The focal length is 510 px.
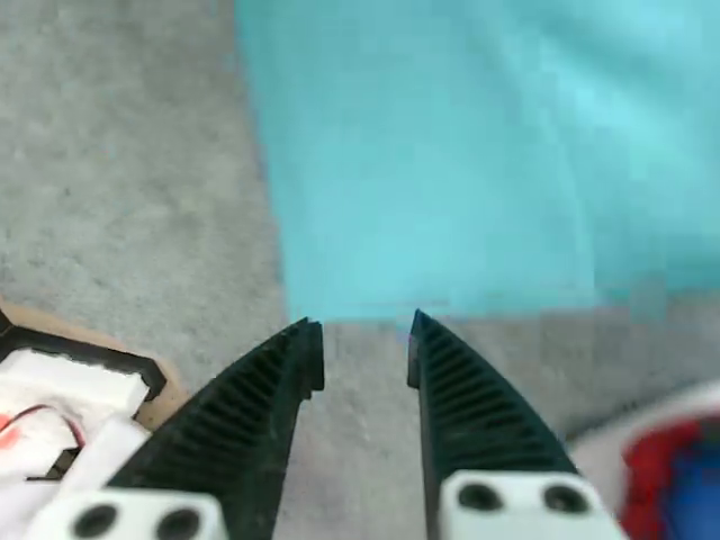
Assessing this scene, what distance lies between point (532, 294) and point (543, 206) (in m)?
0.032

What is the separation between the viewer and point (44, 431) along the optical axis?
20.6 centimetres

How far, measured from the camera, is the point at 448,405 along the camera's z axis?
0.098 m

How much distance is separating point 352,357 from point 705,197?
12.6cm

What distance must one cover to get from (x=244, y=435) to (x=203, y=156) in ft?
0.319

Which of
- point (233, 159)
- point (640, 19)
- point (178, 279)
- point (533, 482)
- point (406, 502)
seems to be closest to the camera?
point (533, 482)

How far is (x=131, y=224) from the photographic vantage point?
0.175 meters

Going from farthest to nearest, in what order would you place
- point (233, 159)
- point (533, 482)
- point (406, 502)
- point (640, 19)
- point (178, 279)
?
point (406, 502) → point (178, 279) → point (233, 159) → point (640, 19) → point (533, 482)

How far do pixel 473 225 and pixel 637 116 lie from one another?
5.3 cm

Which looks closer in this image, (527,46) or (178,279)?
(527,46)

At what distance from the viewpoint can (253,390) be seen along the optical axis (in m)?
0.103

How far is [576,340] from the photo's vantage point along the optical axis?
0.589 ft

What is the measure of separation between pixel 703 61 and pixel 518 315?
0.295 feet

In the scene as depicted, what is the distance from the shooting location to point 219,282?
0.184m

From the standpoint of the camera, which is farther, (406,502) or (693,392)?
(406,502)

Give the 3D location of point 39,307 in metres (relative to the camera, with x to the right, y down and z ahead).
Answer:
(-0.122, 0.016, 0.200)

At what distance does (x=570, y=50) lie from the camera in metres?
0.133

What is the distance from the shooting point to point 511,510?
0.240 feet

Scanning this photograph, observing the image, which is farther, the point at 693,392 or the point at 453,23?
the point at 693,392

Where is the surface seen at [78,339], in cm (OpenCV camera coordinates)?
(-11.1, 3.0, 20.6)

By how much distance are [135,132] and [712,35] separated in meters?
0.161

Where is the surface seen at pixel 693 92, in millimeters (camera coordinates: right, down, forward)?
(90, -46, 135)

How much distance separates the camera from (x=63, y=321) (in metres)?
0.202
